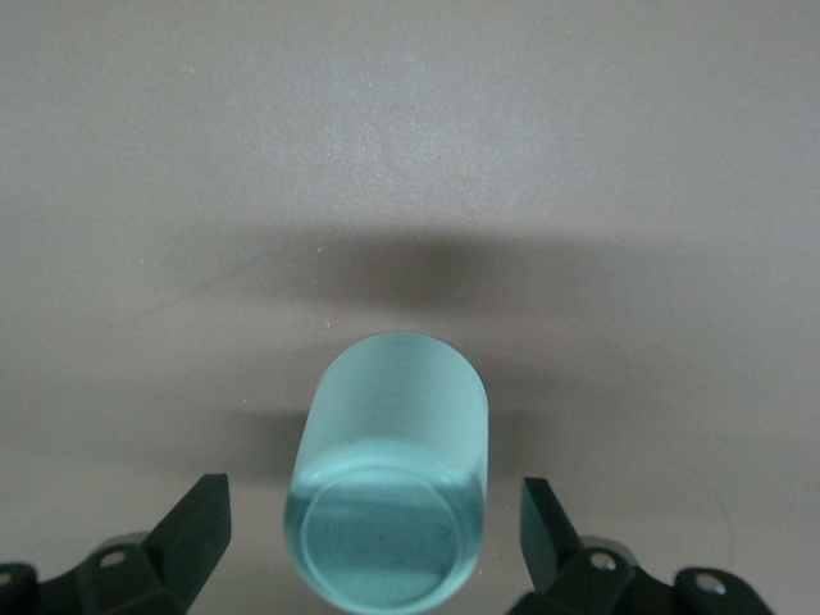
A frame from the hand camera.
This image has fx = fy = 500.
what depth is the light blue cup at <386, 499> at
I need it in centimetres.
13.3
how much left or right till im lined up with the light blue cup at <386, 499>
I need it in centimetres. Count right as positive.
0.3
